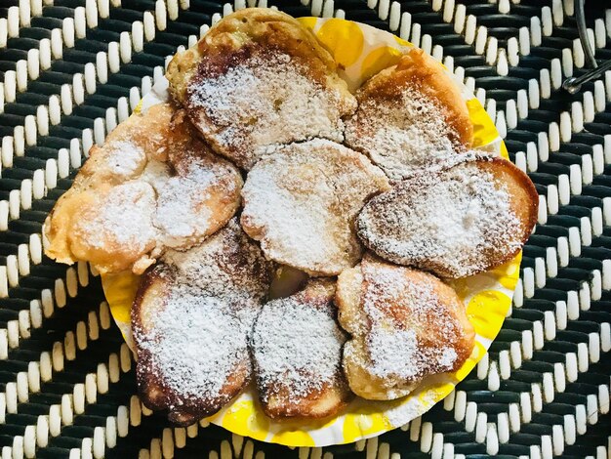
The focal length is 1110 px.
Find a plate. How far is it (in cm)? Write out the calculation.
Pixel: (473, 290)
Edges: (333, 442), (394, 38)
Apparent span = √((394 - 333)² + (442 - 38)²) = 409 px
Actual span ≈ 22.1 cm
Depth = focal length × actual span / apparent span = 1110 × 22.1 / 409 = 60.0 cm
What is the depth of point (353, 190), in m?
0.593
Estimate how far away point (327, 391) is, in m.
0.589
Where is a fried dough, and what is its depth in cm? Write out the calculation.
Pixel: (198, 324)
Edges: (169, 418), (233, 219)
Apparent span = √((233 - 169)² + (418 - 219)²) = 209 px
Actual span ≈ 11.2 cm
Depth = focal length × actual span / apparent span = 1110 × 11.2 / 209 = 59.5 cm
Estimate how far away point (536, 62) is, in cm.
64.7
